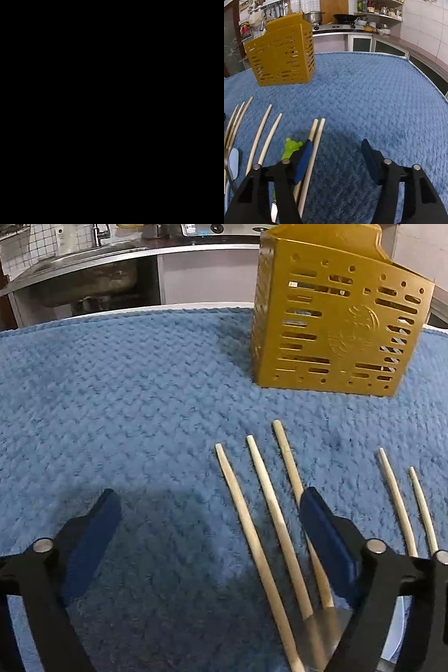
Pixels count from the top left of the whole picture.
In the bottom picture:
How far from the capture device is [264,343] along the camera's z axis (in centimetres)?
20.2

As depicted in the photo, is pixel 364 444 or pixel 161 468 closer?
pixel 161 468

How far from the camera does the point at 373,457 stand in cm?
18.7

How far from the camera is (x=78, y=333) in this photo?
292mm

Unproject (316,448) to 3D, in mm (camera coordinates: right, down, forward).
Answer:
(69, 1, 190)

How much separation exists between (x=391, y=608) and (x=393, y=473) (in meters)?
0.148

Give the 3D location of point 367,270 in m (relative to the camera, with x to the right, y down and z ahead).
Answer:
(0.110, -0.127, 0.144)

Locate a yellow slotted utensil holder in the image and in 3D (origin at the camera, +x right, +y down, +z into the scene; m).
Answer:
[334, 320], at (0.088, -0.097, 0.179)

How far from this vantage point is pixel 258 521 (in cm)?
15.2

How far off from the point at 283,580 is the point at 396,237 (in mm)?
1938

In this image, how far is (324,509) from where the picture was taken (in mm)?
95

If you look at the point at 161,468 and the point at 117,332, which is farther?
the point at 117,332

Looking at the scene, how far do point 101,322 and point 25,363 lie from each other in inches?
4.66

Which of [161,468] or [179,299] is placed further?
[179,299]

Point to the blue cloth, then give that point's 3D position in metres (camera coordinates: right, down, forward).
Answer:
[79, 407], at (-0.124, -0.033, 0.204)

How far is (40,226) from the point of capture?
2.451 feet

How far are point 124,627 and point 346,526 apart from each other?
4.54 inches

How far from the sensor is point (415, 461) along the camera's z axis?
0.185 m

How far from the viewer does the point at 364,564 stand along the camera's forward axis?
0.069m

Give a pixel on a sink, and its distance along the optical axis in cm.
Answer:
(87, 268), 71.8 cm
